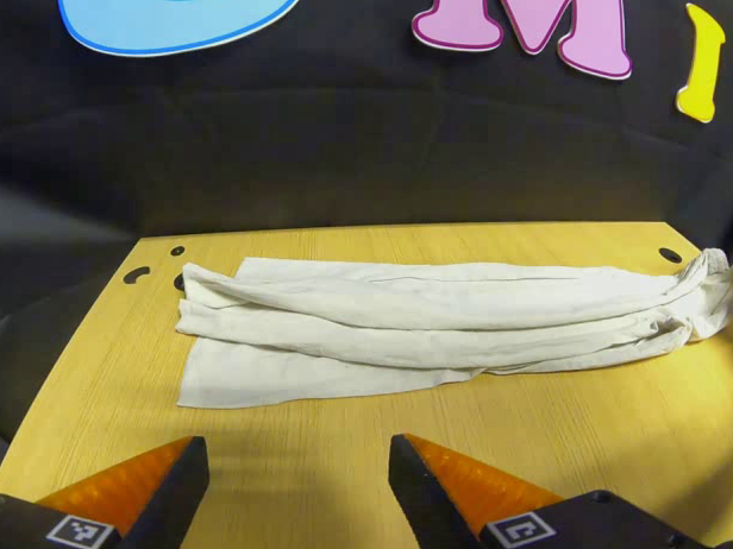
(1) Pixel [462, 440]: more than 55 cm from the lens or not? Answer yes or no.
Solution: No
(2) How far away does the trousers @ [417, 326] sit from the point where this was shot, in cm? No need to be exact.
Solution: About 43 cm
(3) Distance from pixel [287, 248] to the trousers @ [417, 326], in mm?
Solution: About 260 mm
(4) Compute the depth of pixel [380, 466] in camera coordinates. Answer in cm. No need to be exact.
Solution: About 28 cm
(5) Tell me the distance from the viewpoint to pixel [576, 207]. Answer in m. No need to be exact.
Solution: About 0.61 m
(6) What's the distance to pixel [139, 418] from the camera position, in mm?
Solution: About 284 mm
